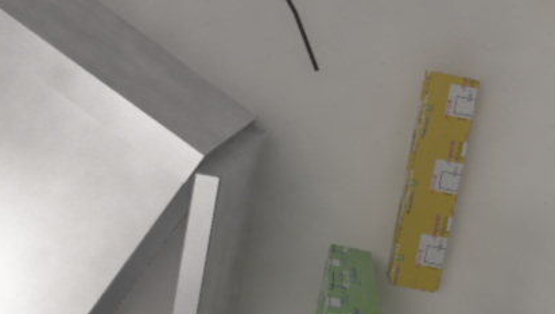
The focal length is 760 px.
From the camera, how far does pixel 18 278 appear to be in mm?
423

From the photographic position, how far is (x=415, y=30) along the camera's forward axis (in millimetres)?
648

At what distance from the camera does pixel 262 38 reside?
25.97 inches

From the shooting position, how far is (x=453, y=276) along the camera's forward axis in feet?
2.209
